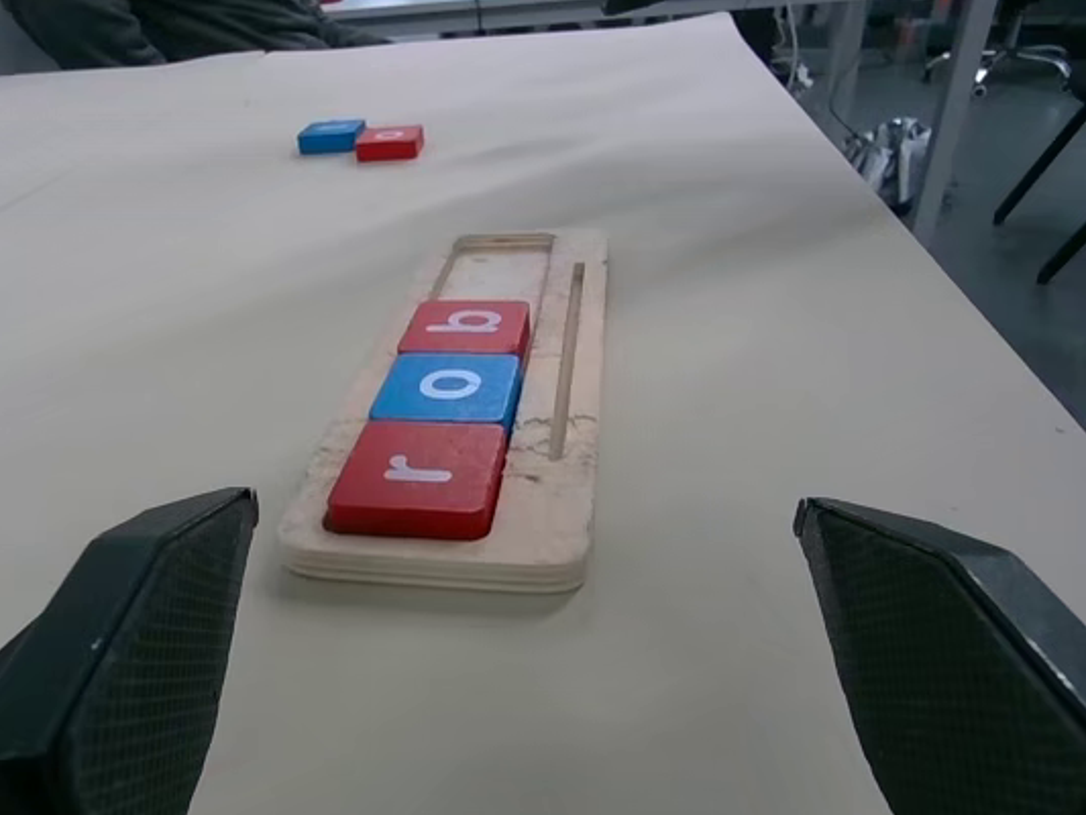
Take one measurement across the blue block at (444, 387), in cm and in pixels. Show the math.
True size ~ 2.9 cm
Edge pixels: (386, 382), (518, 394)
Apparent size = sqrt((518 - 386)**2 + (394 - 382)**2) = 133 px
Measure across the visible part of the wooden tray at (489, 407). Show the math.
True size ~ 5.8 cm
Edge pixels: (346, 397), (598, 415)
Apparent size = sqrt((598 - 346)**2 + (415 - 397)**2) = 253 px
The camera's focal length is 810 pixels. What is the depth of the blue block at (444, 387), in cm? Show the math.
Distance from the camera = focal length * true size / apparent size = 810 * 2.9 / 133 = 17.7 cm
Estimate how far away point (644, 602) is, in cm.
13.8
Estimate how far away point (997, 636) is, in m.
0.066
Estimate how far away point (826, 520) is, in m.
0.096
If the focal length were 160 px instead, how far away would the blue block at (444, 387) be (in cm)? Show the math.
Distance from the camera = focal length * true size / apparent size = 160 * 2.9 / 133 = 3.5 cm
